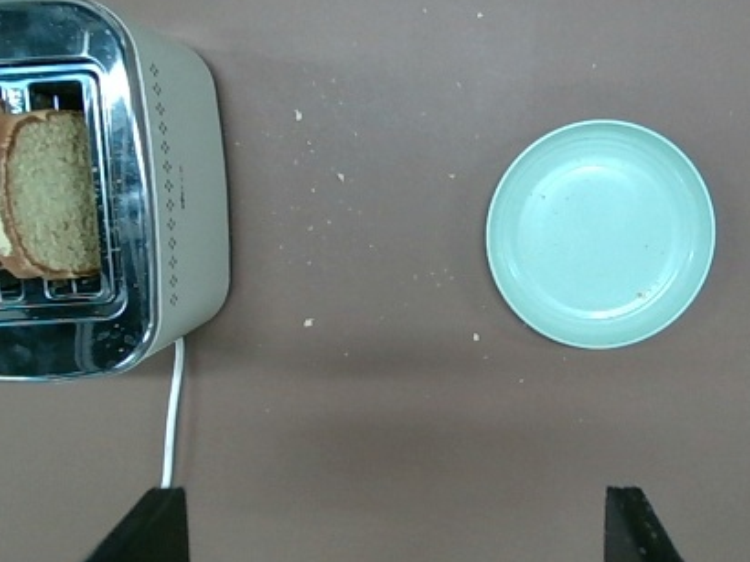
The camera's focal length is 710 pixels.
[request] the move, not forward, that aims the claw at the toaster at (185, 189)?
[reply] left 17.9 centimetres, up 6.3 centimetres
[request] How far forward of the tool tip is the toaster at (185, 189), along the tool axis?
[reply] approx. 36.0 centimetres
